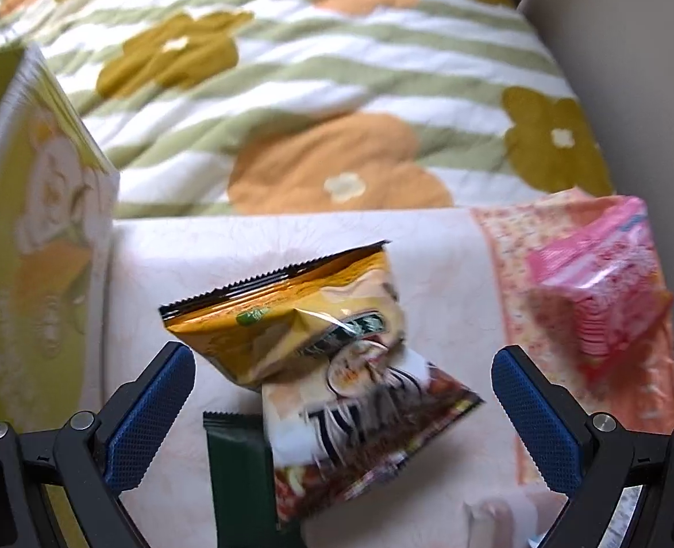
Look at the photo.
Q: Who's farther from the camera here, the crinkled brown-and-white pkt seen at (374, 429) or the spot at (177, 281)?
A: spot at (177, 281)
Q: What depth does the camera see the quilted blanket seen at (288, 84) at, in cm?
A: 48
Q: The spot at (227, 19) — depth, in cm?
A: 51
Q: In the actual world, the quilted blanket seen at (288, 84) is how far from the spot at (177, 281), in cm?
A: 40
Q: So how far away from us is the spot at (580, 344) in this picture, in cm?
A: 21
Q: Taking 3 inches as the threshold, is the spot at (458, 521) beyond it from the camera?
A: Yep.
